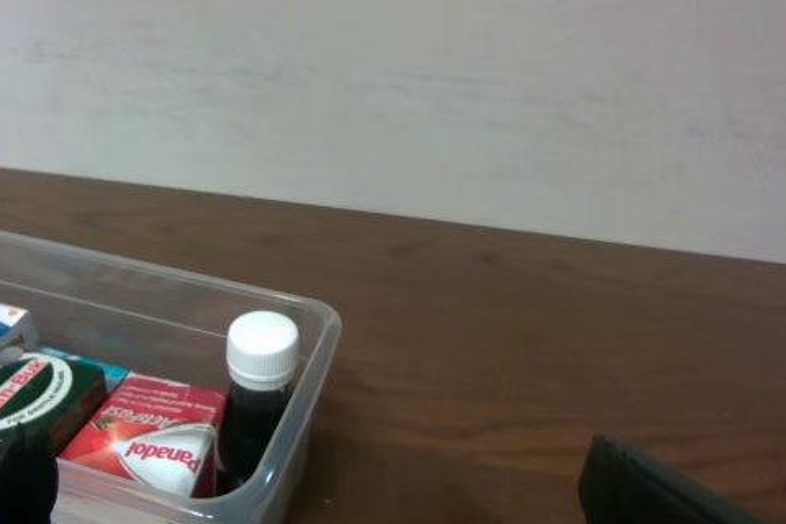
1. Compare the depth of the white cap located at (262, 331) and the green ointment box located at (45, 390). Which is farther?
the green ointment box
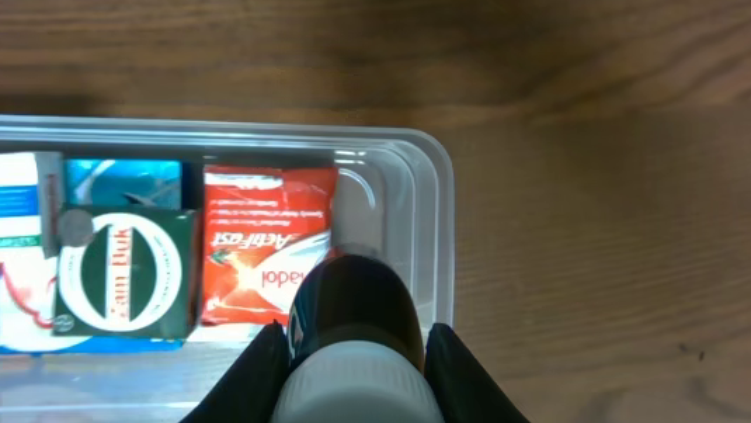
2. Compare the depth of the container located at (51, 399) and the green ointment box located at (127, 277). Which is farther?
the container
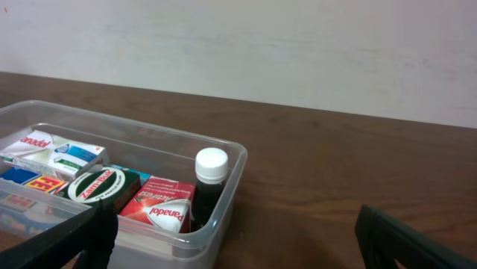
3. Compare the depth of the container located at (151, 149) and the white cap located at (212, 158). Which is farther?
the container
